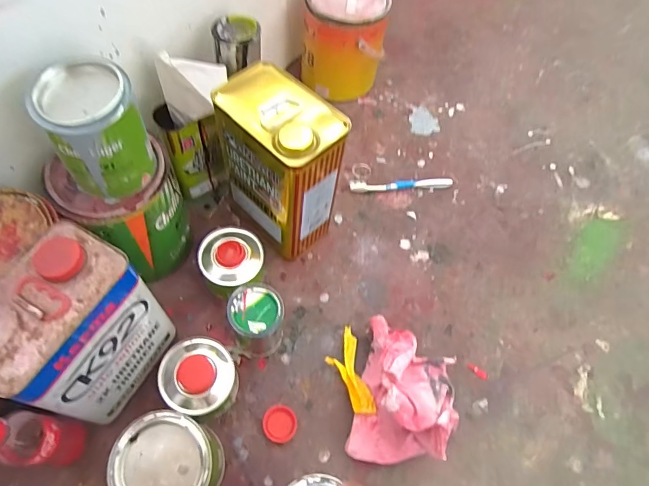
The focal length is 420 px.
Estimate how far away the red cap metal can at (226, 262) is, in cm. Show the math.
Edge pixels: (226, 226), (226, 298)
Real span parallel to the image plane ≈ 11.4 cm
Span in the image = 298 - 226 = 72 px
Distance = focal length * real span / span in the image = 420 * 11.4 / 72 = 66.5 cm
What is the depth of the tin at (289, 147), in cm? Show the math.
Edge pixels: (281, 69), (282, 255)
Real span parallel to the image plane ≈ 28.5 cm
Span in the image = sqrt((282 - 281)^2 + (255 - 69)^2) = 186 px
Distance = focal length * real span / span in the image = 420 * 28.5 / 186 = 64.4 cm
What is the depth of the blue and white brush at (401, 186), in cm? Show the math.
Edge pixels: (349, 187), (453, 183)
Real span parallel to the image plane ≈ 19.2 cm
Span in the image = sqrt((453 - 349)^2 + (187 - 183)^2) = 104 px
Distance = focal length * real span / span in the image = 420 * 19.2 / 104 = 77.5 cm
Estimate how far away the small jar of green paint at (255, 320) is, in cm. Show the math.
Edge pixels: (255, 282), (255, 356)
Real span parallel to the image plane ≈ 10.6 cm
Span in the image = 356 - 282 = 74 px
Distance = focal length * real span / span in the image = 420 * 10.6 / 74 = 60.2 cm
